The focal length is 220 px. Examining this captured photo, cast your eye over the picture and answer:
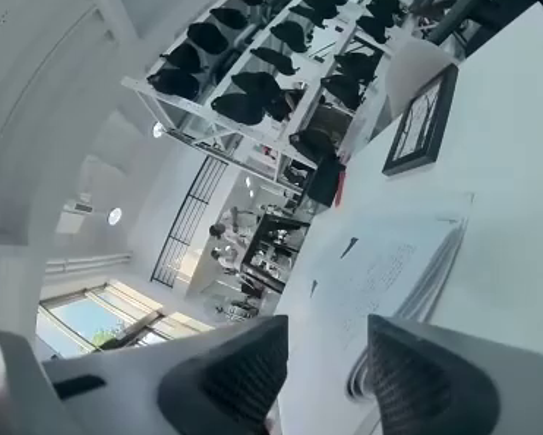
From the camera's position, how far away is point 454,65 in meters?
0.19

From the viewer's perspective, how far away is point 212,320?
499.4 cm

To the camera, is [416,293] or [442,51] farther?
[442,51]

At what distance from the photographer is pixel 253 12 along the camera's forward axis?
3.948ft

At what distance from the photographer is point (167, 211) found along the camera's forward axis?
575.4 centimetres

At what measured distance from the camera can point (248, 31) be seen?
1.29m

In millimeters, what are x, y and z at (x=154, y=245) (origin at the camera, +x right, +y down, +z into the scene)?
(-3010, 707, 5576)

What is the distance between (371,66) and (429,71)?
0.82m

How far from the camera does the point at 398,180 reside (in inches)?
10.25

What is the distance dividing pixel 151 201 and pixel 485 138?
6600 mm

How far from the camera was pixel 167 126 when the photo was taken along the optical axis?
5.033ft

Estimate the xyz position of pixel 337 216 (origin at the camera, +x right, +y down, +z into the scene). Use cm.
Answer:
(15.3, -0.3, 50.1)

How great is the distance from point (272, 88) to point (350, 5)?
3.688ft

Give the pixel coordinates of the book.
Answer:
(385, 264)

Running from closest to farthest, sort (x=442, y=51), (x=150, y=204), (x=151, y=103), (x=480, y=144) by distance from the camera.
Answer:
(x=480, y=144) → (x=442, y=51) → (x=151, y=103) → (x=150, y=204)

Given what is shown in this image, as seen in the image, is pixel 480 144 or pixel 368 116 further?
pixel 368 116

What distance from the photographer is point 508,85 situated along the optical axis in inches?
3.99

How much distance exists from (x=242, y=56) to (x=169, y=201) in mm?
5390
